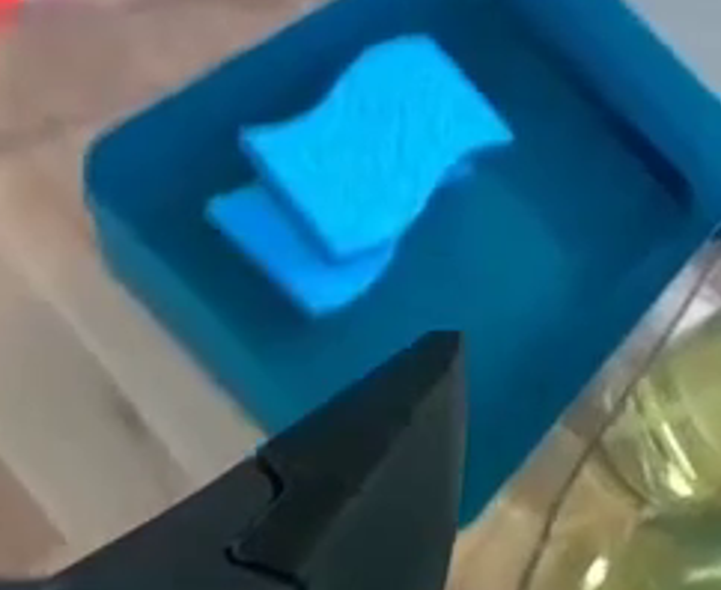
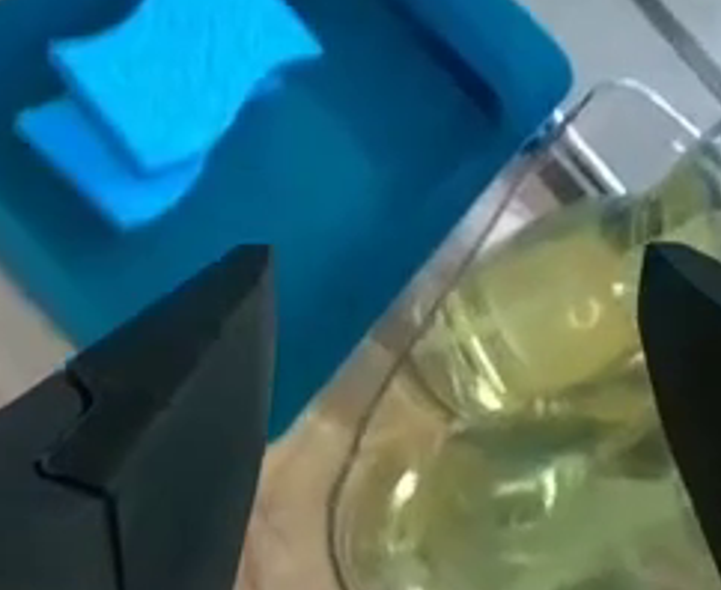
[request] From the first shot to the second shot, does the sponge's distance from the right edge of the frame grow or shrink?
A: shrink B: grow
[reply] B
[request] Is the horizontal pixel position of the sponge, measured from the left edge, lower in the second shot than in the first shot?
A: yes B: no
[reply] A
